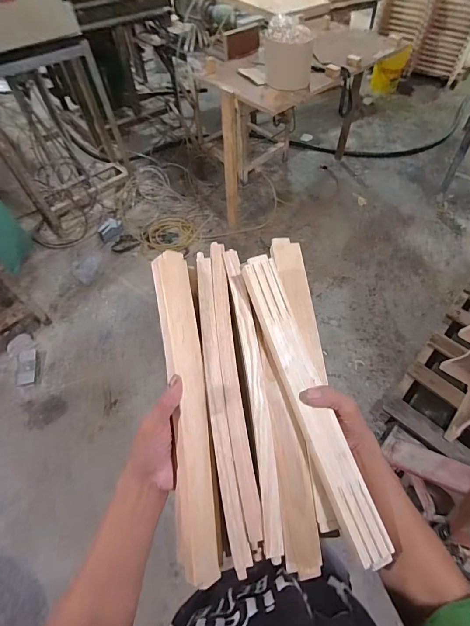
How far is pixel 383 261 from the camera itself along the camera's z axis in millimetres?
2039

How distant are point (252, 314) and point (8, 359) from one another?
1.767 m

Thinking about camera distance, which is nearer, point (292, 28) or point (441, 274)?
point (292, 28)

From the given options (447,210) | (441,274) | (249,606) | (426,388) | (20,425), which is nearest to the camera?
(249,606)

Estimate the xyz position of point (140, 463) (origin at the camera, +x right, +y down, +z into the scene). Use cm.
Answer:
(-11.0, 18.1, 41.2)

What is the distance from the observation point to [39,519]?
1383mm

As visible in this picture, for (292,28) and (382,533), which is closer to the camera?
(382,533)

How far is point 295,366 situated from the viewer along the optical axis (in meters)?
0.436

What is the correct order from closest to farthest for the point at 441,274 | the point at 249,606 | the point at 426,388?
the point at 249,606 < the point at 426,388 < the point at 441,274

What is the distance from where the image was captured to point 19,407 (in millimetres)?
1669

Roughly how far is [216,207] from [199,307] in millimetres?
2093

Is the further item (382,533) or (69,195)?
(69,195)

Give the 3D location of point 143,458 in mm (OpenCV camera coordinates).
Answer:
(-106, 173, 410)

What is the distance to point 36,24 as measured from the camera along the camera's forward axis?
1668mm

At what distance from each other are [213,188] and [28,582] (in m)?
2.360

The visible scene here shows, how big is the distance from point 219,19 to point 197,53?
22.2cm

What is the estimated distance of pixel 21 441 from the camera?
157.1 cm

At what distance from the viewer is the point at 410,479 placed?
1215 millimetres

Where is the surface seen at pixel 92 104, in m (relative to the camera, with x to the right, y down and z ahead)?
(-0.843, -1.254, 2.149)

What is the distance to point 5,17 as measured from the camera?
1583mm

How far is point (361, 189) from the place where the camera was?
2517 millimetres

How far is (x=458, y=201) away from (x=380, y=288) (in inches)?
42.30

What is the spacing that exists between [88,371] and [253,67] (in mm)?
1730
